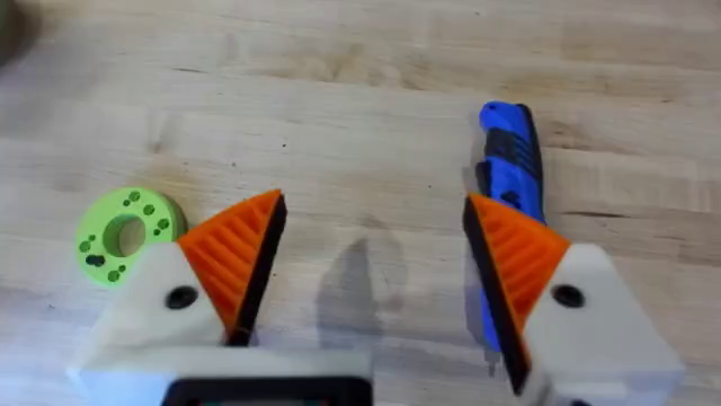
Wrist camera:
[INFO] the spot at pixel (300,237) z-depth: 14.3 in.
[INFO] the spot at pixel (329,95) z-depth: 15.8 in.
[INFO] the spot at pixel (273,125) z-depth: 15.5 in.
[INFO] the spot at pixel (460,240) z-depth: 14.0 in.
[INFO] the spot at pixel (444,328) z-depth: 13.3 in.
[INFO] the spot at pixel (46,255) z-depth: 14.6 in.
